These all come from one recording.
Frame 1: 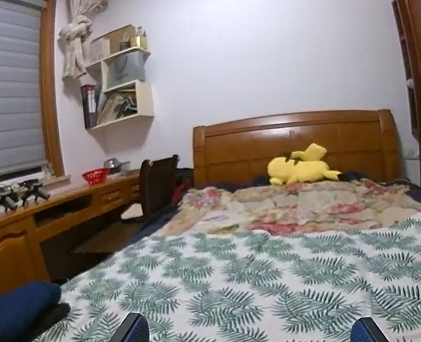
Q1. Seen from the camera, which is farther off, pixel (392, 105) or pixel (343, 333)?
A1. Pixel (392, 105) is more distant.

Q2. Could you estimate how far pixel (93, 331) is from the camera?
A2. Somewhere near 0.564 metres.

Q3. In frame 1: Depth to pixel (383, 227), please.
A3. The camera is 0.948 metres from pixel (383, 227).

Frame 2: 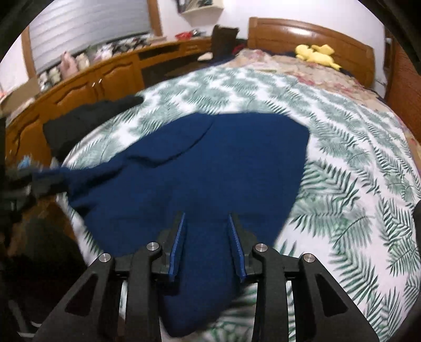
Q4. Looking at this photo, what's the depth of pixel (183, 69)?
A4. The depth is 1.300 metres.

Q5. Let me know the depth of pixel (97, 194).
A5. That's 0.150 metres.

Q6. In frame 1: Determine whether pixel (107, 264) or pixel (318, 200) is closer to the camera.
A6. Pixel (107, 264) is closer.

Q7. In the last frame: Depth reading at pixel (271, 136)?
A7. Looks like 0.216 metres.

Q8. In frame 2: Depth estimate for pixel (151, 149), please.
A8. Approximately 0.207 metres.

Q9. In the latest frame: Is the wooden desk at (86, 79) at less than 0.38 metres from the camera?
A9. no

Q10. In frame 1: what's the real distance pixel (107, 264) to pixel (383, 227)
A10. Roughly 1.026 metres in a straight line.

